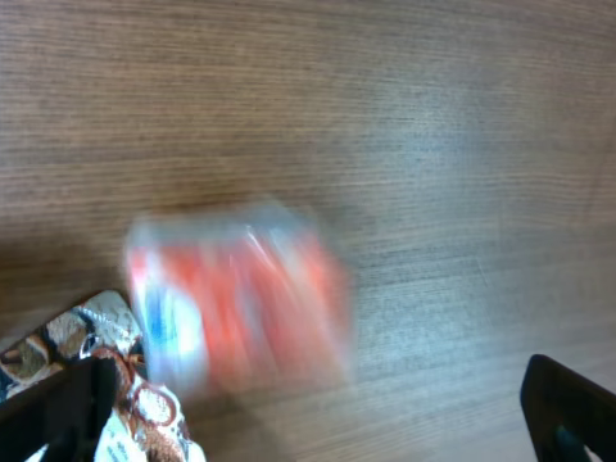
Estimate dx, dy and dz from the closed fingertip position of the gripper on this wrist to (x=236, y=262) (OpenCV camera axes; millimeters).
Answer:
(-33, -20, 93)

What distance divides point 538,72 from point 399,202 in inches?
3.94

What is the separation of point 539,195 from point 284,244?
0.157 metres

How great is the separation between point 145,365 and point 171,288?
0.034 metres

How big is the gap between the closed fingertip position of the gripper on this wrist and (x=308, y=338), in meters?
0.122

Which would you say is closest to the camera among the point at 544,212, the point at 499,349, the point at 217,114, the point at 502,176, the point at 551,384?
the point at 551,384

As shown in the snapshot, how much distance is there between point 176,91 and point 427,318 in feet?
0.588

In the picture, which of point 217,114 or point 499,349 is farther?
point 499,349

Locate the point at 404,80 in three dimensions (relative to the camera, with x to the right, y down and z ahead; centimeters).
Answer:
(4.4, -6.8, 18.7)

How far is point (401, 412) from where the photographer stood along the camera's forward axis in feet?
0.854

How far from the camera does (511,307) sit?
0.867 ft

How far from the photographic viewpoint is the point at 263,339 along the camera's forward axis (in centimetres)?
20.6

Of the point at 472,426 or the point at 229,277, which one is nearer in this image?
the point at 229,277

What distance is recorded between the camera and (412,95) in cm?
19.1

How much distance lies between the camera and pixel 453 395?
273 mm

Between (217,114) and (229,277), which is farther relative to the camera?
(229,277)

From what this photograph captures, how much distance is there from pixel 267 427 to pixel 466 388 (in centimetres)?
13.7

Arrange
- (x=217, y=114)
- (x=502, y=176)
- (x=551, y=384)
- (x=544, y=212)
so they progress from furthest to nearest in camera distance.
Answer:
(x=544, y=212) → (x=502, y=176) → (x=217, y=114) → (x=551, y=384)

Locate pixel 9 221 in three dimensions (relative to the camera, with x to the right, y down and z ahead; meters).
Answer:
(-0.108, -0.003, 0.152)

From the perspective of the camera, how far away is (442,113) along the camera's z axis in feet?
0.656

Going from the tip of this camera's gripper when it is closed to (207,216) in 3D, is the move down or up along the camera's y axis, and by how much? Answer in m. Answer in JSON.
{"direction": "up", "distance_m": 0.040}

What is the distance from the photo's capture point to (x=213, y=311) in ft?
0.629

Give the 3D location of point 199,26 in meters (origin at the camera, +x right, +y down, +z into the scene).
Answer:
(-0.040, -0.075, 0.153)

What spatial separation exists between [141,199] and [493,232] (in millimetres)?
187

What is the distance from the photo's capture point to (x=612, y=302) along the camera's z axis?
0.995ft

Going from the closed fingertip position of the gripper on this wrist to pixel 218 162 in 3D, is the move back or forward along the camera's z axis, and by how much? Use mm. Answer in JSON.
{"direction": "forward", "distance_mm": 76}

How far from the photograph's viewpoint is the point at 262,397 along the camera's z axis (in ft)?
0.714
